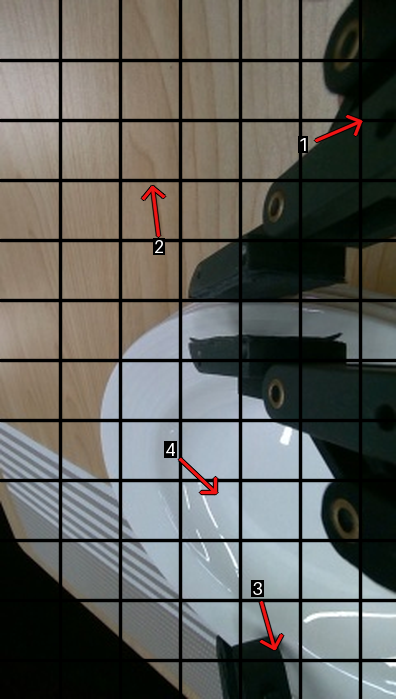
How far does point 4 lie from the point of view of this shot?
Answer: That's 191mm.
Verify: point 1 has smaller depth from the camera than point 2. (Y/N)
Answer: Y.
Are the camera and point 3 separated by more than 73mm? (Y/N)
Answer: Y.
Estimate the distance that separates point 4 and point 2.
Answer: Just about 158mm.
